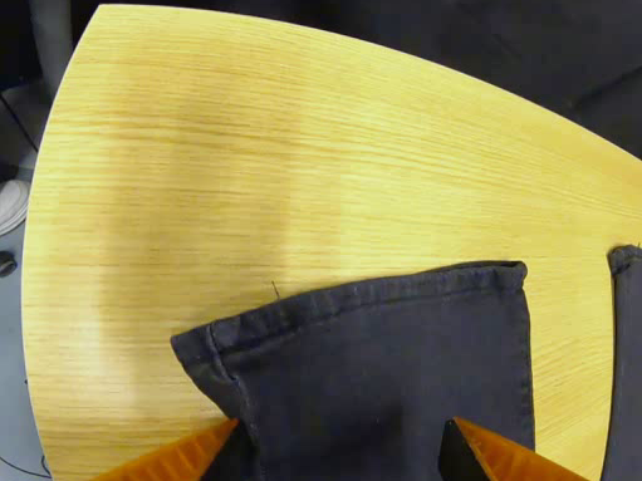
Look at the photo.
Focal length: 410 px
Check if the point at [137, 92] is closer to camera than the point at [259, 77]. yes
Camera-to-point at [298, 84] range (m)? 0.193 metres
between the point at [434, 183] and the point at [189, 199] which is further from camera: the point at [434, 183]
